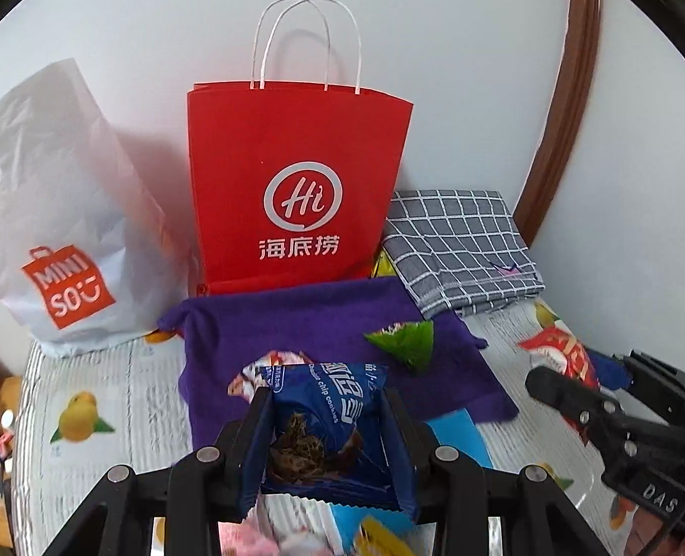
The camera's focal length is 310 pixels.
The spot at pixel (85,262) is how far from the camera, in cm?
21.7 cm
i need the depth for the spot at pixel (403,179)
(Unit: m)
0.500 m
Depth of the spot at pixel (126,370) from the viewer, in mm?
277 mm
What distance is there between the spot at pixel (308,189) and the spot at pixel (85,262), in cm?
23.7 cm
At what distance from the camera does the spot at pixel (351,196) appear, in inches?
13.2 in
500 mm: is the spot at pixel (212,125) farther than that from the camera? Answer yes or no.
No
